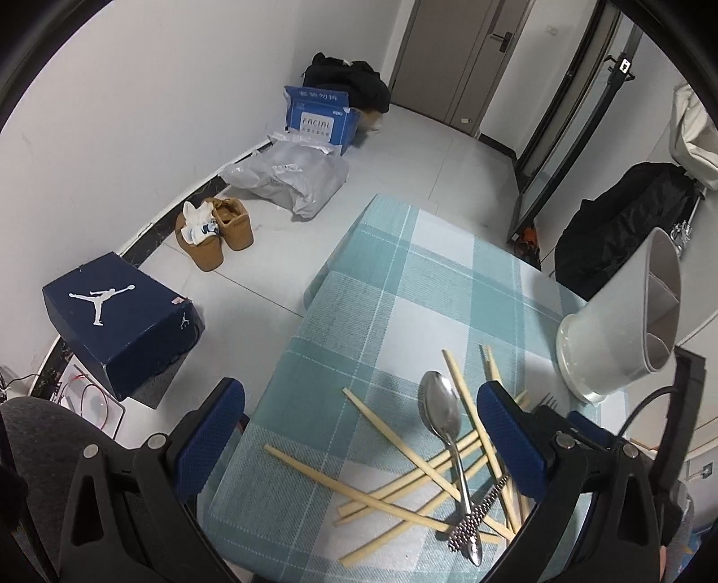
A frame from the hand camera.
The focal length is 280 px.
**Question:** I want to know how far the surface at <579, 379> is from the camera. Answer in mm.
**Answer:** 209 millimeters

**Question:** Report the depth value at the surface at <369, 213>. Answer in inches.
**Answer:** 11.5 inches

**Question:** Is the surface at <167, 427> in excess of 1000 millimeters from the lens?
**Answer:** no

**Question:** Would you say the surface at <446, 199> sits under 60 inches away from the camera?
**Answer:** yes

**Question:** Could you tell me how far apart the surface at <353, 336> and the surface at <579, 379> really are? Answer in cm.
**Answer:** 23.5 centimeters

